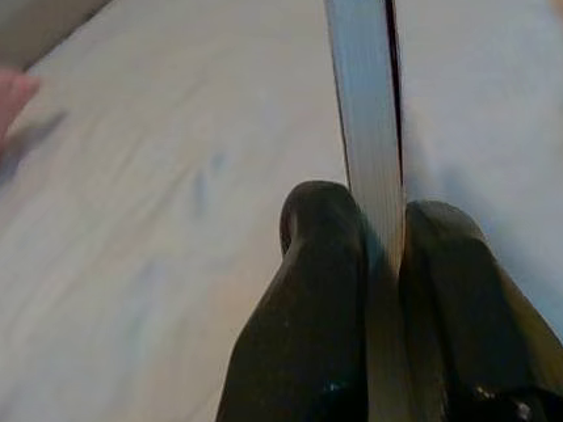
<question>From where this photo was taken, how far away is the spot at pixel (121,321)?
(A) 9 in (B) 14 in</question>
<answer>B</answer>
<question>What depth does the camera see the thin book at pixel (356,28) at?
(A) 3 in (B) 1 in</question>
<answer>A</answer>
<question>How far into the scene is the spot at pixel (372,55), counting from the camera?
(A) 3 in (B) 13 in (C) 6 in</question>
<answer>A</answer>
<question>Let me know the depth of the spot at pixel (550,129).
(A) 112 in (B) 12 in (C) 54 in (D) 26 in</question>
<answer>B</answer>
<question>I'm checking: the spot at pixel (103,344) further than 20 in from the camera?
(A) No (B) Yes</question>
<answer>A</answer>
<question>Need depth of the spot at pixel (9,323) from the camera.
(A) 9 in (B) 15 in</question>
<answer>B</answer>
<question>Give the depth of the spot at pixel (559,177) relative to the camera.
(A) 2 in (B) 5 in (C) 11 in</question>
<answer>C</answer>
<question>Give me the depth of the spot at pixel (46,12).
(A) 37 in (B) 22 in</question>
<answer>A</answer>
